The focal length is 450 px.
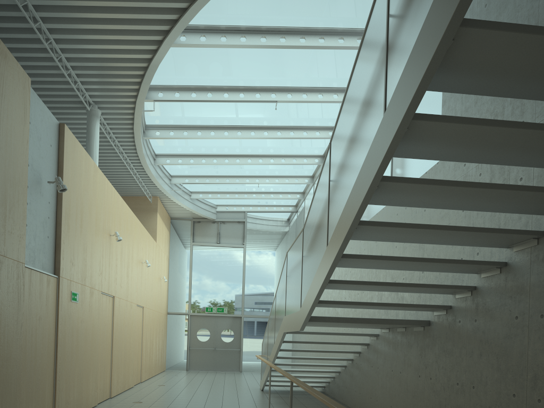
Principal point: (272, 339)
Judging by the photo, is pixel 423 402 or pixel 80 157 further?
pixel 80 157

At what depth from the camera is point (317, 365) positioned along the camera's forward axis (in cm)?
915

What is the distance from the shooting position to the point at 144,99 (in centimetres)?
770

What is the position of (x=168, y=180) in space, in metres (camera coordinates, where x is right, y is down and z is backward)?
(-3.03, -4.62, -13.18)

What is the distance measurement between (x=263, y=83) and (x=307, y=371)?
222 inches

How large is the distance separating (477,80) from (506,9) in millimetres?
2704

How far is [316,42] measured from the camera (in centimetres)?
691

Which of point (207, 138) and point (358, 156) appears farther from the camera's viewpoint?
point (207, 138)

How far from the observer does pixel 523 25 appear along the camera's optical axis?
6.28 ft

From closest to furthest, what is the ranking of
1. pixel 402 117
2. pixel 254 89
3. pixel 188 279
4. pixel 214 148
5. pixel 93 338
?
pixel 402 117 < pixel 93 338 < pixel 254 89 < pixel 214 148 < pixel 188 279

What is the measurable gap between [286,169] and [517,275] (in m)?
10.4

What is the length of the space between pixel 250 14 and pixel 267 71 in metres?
1.54

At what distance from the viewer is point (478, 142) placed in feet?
8.55

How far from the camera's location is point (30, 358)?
5332 mm

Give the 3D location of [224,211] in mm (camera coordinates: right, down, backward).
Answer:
(-1763, -4777, -16923)

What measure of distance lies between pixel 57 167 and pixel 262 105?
4.79 m

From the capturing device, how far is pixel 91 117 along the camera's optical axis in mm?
7821

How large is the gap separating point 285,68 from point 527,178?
567 centimetres

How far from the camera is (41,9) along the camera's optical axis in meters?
5.52

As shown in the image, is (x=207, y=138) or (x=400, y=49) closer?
(x=400, y=49)

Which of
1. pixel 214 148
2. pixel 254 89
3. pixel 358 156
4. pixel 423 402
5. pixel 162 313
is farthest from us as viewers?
pixel 162 313

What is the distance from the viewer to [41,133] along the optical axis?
5538mm

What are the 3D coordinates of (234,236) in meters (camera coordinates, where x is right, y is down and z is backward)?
(-1.41, -3.89, -17.04)
